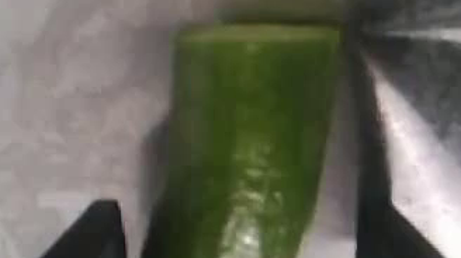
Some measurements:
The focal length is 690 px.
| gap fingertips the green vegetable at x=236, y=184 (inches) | 1.0 |
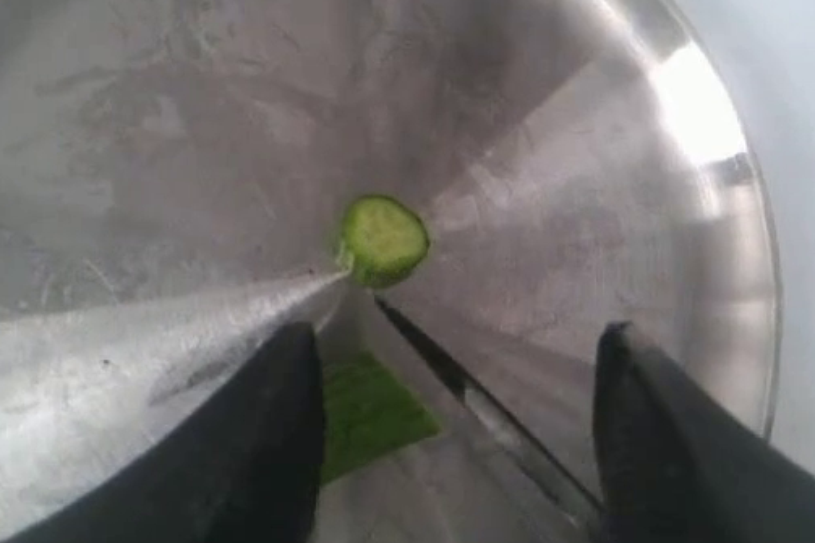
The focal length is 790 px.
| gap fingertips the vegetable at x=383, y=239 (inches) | 3.6 |
